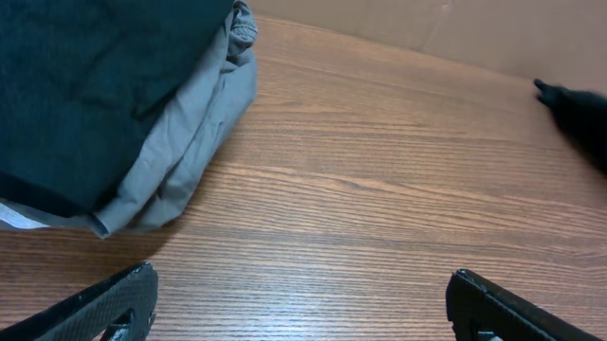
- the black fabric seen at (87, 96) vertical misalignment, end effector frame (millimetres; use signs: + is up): 42
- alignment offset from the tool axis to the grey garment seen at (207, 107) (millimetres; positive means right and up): -64, 21
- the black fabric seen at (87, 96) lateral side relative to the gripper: left
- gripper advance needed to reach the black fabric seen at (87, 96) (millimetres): 70
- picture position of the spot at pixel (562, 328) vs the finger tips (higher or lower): lower
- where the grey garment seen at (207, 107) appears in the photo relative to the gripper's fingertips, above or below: above
